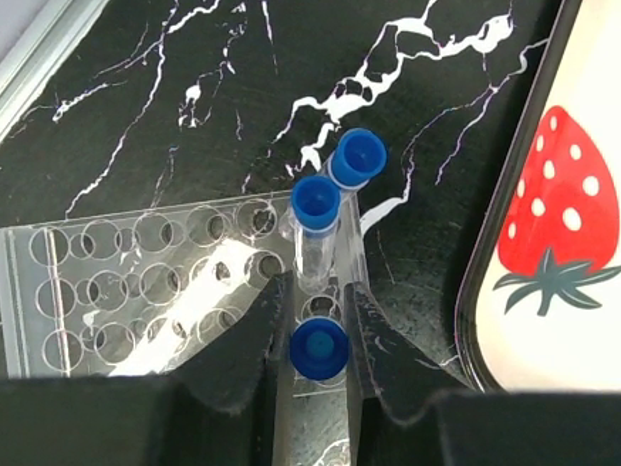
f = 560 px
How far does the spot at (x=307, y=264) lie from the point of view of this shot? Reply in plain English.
Maybe 0.223 m.

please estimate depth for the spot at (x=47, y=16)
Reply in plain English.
About 0.237 m from the camera.

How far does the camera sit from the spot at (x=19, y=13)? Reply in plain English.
Close to 0.236 m.

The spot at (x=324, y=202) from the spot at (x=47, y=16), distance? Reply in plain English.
0.168 m or so.

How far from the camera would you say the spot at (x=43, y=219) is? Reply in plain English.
It's roughly 0.236 m from the lens.

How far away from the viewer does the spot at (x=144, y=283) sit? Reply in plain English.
About 0.230 m from the camera.

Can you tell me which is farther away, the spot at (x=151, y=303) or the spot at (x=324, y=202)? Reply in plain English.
Farther: the spot at (x=151, y=303)

